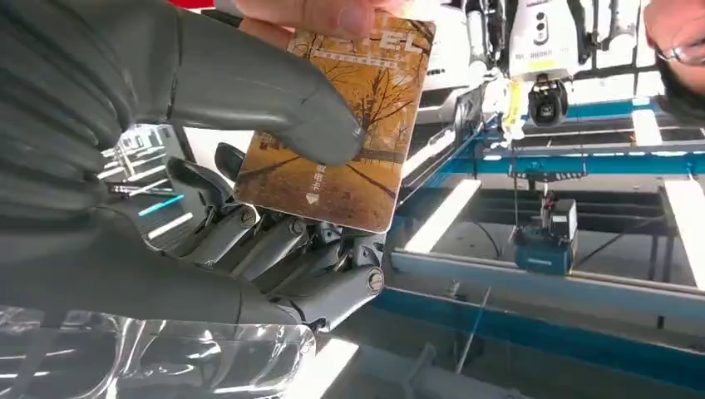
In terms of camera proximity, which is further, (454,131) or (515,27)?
(454,131)

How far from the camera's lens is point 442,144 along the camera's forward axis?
473.7 centimetres

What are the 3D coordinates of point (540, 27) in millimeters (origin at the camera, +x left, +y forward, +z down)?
(-790, 1502, -739)

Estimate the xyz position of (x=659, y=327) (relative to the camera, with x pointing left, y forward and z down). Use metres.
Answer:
(-1.663, 1.932, 0.680)

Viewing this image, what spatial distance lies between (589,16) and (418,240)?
1.71 meters

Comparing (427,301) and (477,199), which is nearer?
(427,301)

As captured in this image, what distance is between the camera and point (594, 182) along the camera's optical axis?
299.8cm

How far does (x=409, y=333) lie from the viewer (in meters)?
2.24

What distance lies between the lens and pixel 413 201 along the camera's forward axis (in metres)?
3.56

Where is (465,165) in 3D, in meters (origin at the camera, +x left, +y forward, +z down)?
(-1.335, 4.262, -0.449)

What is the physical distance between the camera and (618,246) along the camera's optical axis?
2.46 m

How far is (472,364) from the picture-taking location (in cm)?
204.2

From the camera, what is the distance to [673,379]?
63.40 inches

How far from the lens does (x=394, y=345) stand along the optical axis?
218.4 centimetres

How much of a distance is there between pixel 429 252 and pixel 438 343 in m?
0.66

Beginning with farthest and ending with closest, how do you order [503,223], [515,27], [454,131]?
1. [454,131]
2. [503,223]
3. [515,27]

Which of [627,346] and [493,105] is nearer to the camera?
[627,346]

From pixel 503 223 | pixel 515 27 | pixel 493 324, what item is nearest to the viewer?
pixel 515 27

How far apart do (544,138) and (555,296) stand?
109.11 inches

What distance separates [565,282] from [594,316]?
1.014ft

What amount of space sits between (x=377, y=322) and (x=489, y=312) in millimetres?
720

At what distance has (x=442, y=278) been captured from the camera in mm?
2470

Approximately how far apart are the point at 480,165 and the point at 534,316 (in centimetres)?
247.1
